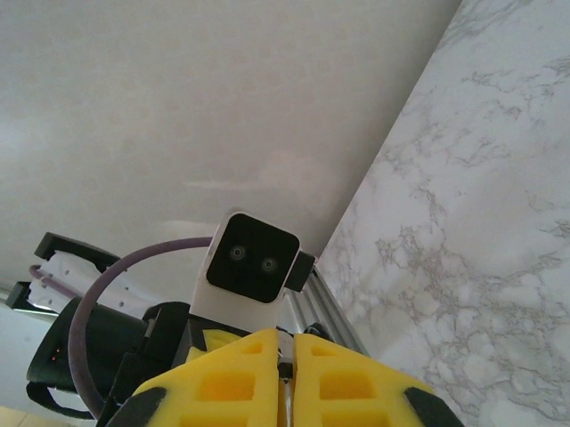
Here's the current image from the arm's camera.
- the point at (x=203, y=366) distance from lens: 72 millimetres
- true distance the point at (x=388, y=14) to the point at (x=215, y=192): 479 millimetres
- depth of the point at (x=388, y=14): 665 millimetres
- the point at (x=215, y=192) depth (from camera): 702 millimetres
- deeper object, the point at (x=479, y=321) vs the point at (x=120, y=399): the point at (x=479, y=321)
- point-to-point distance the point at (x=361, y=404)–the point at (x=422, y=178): 466 millimetres
